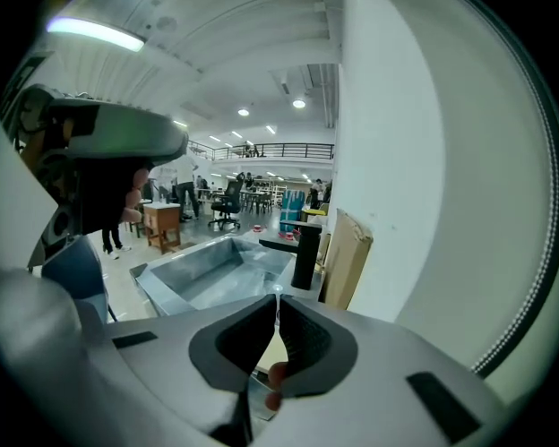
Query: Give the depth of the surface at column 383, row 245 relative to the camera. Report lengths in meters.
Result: That's 0.117m.
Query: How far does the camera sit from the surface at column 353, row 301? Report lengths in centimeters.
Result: It's 15.8cm away.
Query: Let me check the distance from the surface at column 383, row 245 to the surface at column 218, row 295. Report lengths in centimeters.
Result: Roughly 51.0cm in a straight line.
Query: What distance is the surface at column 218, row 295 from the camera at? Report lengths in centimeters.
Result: 42.8cm.
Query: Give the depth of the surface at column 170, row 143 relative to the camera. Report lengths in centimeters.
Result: About 6.7cm.
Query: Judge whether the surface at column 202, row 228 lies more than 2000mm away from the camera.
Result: yep
